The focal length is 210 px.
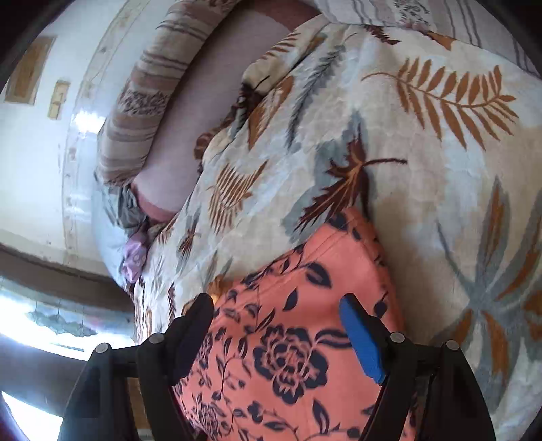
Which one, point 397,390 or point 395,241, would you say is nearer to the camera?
point 397,390

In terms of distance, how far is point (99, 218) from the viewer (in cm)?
69.3

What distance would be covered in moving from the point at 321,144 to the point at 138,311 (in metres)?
0.980

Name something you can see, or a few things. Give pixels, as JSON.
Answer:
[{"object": "window", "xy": [44, 322]}]

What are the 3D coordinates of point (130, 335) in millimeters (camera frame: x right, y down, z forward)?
(-932, 622, 1000)

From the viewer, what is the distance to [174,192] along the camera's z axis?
0.562 metres

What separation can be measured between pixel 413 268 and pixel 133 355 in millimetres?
175

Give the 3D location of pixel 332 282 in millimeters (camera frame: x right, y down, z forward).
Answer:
(45, 33, 154)

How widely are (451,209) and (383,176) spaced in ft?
0.219

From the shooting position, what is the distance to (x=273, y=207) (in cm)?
26.5

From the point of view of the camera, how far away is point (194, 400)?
0.858 ft

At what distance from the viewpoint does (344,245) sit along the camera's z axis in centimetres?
14.8

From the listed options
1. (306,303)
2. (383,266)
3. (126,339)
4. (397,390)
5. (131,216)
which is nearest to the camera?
(397,390)

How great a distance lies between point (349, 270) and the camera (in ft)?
0.468

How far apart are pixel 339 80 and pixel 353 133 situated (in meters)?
0.111

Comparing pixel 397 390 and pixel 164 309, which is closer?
pixel 397 390

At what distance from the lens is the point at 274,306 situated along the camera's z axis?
19.7 centimetres

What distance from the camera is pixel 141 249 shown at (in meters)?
0.637
